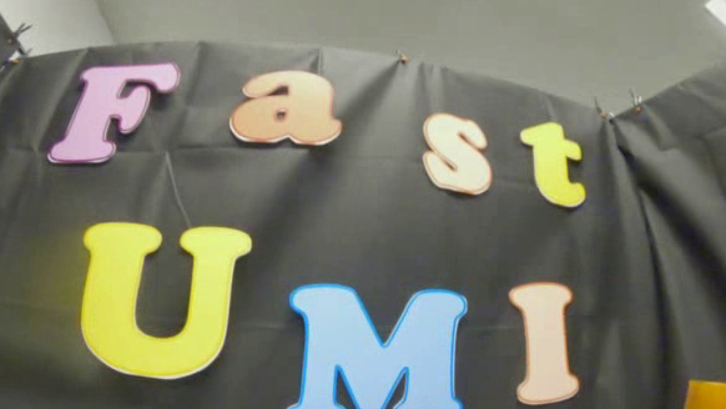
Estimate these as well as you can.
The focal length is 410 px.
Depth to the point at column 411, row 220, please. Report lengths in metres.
0.905 m from the camera.

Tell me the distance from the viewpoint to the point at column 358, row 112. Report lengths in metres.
Somewhere near 1.058 m.

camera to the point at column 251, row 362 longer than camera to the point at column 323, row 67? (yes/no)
No

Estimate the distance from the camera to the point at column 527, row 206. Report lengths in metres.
The depth is 1.025 m.

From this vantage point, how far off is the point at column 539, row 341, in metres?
It's 0.809 m away.

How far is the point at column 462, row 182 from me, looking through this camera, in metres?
1.008 m or so.

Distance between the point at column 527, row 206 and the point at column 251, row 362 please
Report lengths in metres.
roughly 0.819 m

